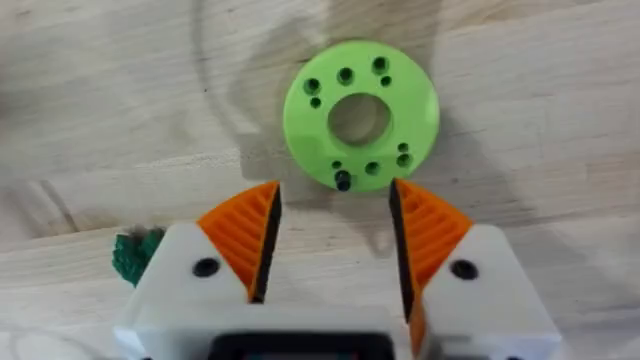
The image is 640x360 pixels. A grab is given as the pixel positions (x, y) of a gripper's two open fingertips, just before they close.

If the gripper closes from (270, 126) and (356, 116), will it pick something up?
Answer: Yes

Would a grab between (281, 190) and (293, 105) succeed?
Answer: No

